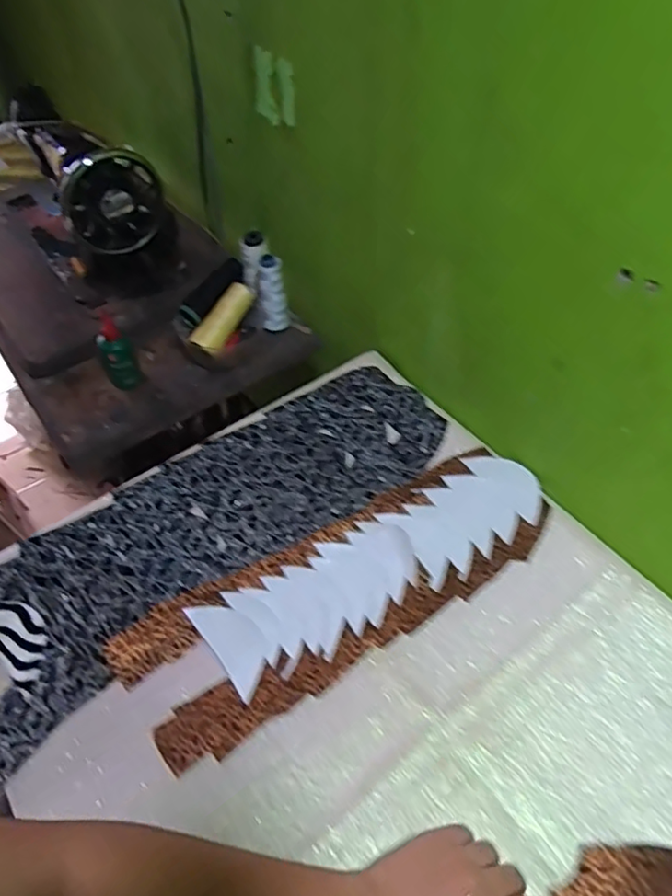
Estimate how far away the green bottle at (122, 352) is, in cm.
79.7
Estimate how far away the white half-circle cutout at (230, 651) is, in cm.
59.6
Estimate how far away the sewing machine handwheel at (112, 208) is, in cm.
81.8
